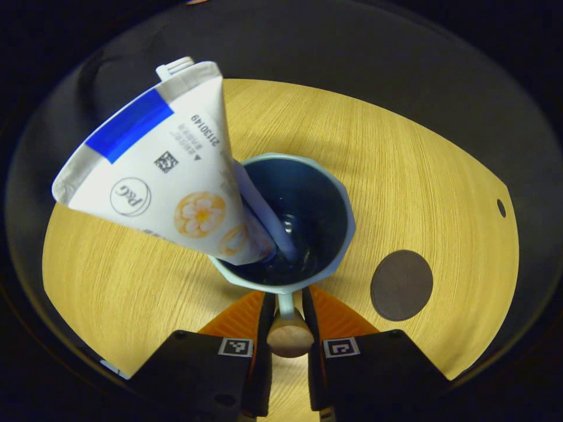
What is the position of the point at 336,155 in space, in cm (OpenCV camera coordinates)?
(9.0, -10.5, 28.7)

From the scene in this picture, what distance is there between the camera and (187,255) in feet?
0.697

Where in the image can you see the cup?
(295, 219)

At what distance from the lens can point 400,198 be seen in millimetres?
254

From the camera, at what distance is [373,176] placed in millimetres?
270

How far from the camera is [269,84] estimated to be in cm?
37.2

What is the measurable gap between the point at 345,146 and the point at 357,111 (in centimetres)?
14.1

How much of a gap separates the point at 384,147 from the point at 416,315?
0.332 metres

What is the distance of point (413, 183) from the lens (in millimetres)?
265

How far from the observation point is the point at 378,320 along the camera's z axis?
17.7 centimetres

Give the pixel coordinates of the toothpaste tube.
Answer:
(160, 176)

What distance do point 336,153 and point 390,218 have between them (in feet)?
0.483

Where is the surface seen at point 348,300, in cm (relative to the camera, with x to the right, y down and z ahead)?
(8.0, 12.4, 19.4)

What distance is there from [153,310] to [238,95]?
49.8cm

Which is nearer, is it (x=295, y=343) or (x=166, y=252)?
(x=295, y=343)

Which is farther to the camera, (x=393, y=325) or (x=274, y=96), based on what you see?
(x=274, y=96)

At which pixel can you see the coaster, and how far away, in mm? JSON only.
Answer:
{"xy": [402, 285], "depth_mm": 197}

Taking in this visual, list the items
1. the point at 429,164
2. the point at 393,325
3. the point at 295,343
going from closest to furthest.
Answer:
1. the point at 295,343
2. the point at 393,325
3. the point at 429,164

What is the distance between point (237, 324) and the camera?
0.080 metres

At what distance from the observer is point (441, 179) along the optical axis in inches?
10.82
